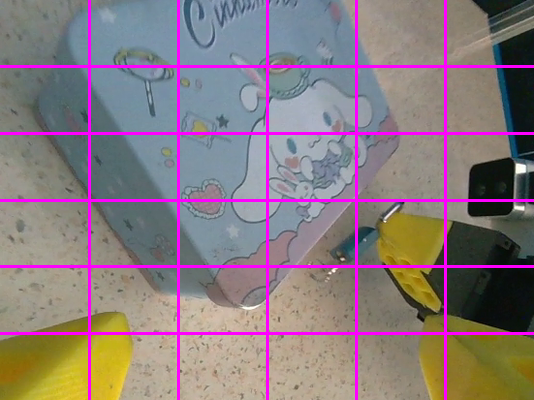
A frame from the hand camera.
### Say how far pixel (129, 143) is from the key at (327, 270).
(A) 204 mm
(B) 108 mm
(A) 204 mm

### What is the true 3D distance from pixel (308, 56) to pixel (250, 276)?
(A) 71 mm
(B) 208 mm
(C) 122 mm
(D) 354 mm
(C) 122 mm

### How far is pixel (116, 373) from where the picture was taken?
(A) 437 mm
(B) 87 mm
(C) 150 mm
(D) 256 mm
(B) 87 mm

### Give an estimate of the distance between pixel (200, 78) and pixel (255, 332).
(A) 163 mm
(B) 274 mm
(A) 163 mm

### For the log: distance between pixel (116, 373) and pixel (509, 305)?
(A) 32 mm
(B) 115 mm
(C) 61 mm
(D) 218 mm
(D) 218 mm

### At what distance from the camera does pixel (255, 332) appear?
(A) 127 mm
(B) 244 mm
(B) 244 mm

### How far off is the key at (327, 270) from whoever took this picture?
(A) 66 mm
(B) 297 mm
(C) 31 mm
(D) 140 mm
(B) 297 mm

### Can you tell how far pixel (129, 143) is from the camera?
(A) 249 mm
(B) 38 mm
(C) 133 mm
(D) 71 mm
(C) 133 mm

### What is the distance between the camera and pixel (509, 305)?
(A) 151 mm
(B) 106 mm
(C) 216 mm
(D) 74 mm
(C) 216 mm

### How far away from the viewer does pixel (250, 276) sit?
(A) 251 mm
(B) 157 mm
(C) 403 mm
(B) 157 mm

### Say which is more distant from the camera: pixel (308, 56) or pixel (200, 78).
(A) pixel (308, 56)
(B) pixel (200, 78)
(A) pixel (308, 56)

